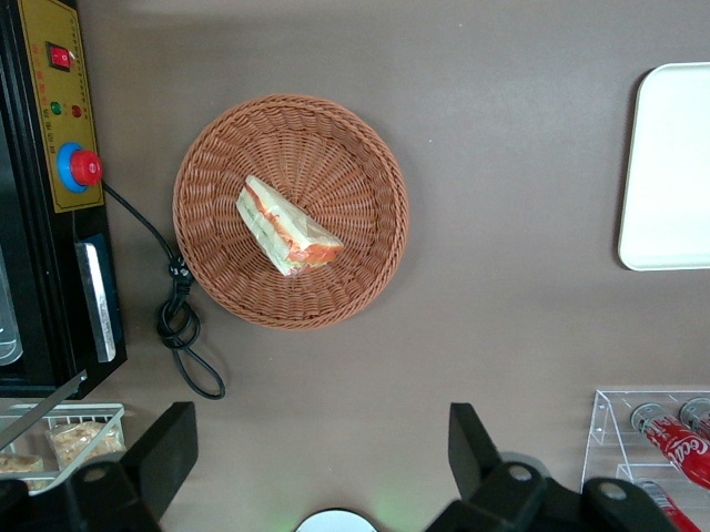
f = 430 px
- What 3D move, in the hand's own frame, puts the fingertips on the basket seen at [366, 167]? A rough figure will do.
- Right by 3 cm, up by 12 cm, forward by 41 cm.
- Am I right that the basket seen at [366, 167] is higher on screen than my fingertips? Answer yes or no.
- Yes.
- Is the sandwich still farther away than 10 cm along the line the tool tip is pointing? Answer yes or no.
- Yes.
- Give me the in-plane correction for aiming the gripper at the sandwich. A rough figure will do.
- Left by 7 cm, up by 5 cm.
